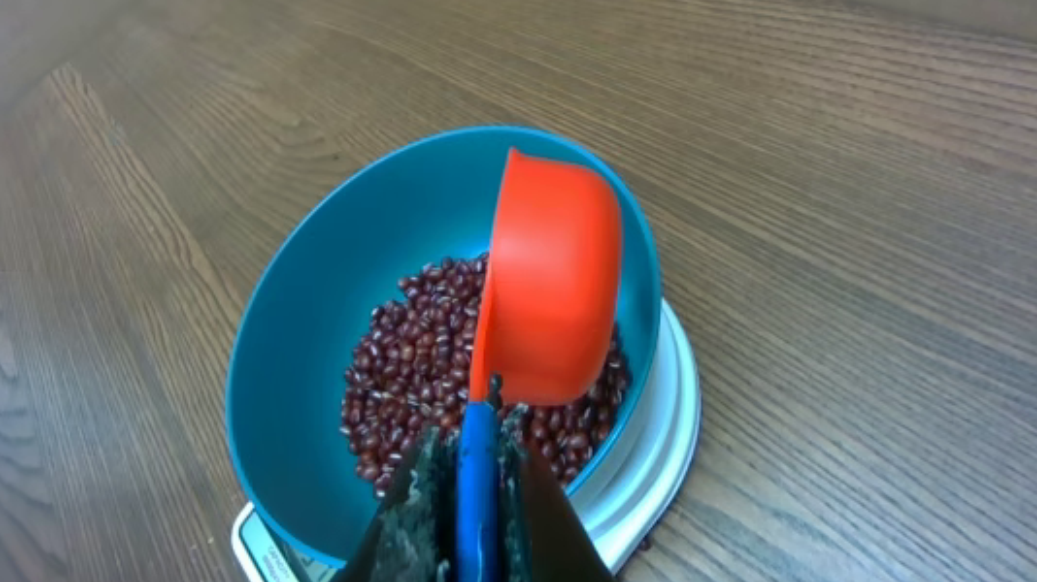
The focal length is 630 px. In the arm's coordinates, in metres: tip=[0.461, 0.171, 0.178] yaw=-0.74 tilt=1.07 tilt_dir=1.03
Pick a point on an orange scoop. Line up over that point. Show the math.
Orange scoop: at (554, 253)
Where the gripper would land: below the image
Offset right in the image ≈ 0.005 m
Offset up in the image ≈ 0.054 m
Image right, in the arm's axes = (cos(yaw), sin(yaw)) = (cos(-0.74), sin(-0.74)) = (0.738, -0.674)
Image up, in the arm's axes = (-sin(yaw), cos(yaw)) = (0.674, 0.738)
Move = offset right × image right + offset up × image up = 0.005 × (0.738, -0.674) + 0.054 × (0.674, 0.738) = (0.040, 0.036) m
New position = tip + move = (0.461, 0.171) + (0.040, 0.036) = (0.501, 0.207) m
Distance to move = √(0.040² + 0.036²) = 0.054 m
Lined up before moving (within 0.02 m)? 0.054 ≥ 0.02, so no
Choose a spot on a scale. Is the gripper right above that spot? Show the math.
Scale: at (624, 497)
Where the gripper would land: below the image
Offset right in the image ≈ -0.003 m
Offset up in the image ≈ 0.028 m
Image right, in the arm's axes = (cos(yaw), sin(yaw)) = (cos(-0.74), sin(-0.74)) = (0.738, -0.674)
Image up, in the arm's axes = (-sin(yaw), cos(yaw)) = (0.674, 0.738)
Move = offset right × image right + offset up × image up = -0.003 × (0.738, -0.674) + 0.028 × (0.674, 0.738) = (0.017, 0.023) m
New position = tip + move = (0.461, 0.171) + (0.017, 0.023) = (0.478, 0.194) m
Distance to move = √(0.017² + 0.023²) = 0.029 m
Lined up (within 0.02 m)? 0.029 ≥ 0.02, so no
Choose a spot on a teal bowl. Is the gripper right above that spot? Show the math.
Teal bowl: at (404, 218)
Where the gripper would land: below the image
Offset right in the image ≈ -0.085 m
Offset up in the image ≈ 0.148 m
Image right, in the arm's axes = (cos(yaw), sin(yaw)) = (cos(-0.74), sin(-0.74)) = (0.738, -0.674)
Image up, in the arm's axes = (-sin(yaw), cos(yaw)) = (0.674, 0.738)
Move = offset right × image right + offset up × image up = -0.085 × (0.738, -0.674) + 0.148 × (0.674, 0.738) = (0.037, 0.167) m
New position = tip + move = (0.461, 0.171) + (0.037, 0.167) = (0.498, 0.338) m
Distance to move = √(0.037² + 0.167²) = 0.171 m
Lined up (within 0.02 m)? 0.171 ≥ 0.02, so no
